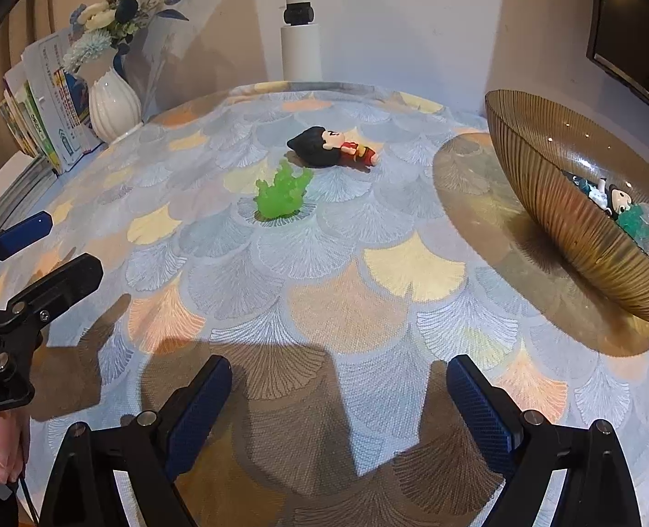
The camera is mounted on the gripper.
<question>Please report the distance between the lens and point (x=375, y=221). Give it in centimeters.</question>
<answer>The camera is 17.1cm from point (x=375, y=221).</answer>
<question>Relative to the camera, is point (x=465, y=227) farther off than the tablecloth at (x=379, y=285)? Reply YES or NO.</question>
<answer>YES.</answer>
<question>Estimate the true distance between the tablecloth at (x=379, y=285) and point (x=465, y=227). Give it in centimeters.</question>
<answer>It's about 7.4cm.</answer>
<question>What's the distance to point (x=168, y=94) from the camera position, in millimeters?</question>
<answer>Maybe 421mm.</answer>
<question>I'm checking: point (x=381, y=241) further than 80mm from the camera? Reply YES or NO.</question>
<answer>YES.</answer>
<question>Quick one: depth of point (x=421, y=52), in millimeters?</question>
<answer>That's 288mm.</answer>
